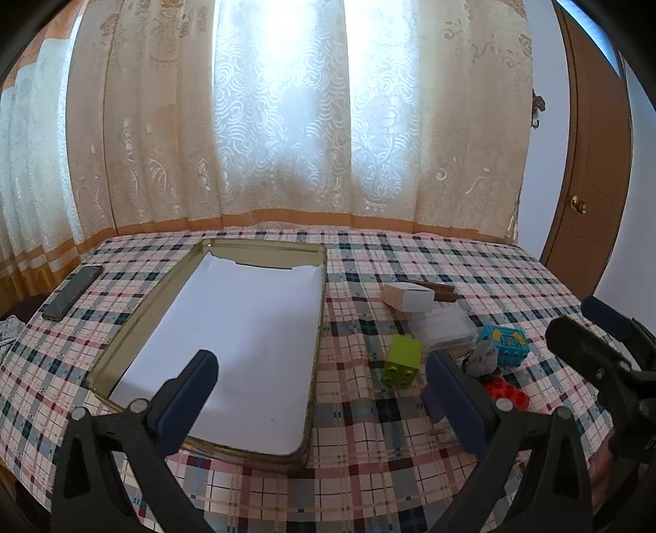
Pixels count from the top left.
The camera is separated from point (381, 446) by 0.171 m.
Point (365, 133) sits 0.422 m from the camera.
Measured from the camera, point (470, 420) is 0.062 m away.
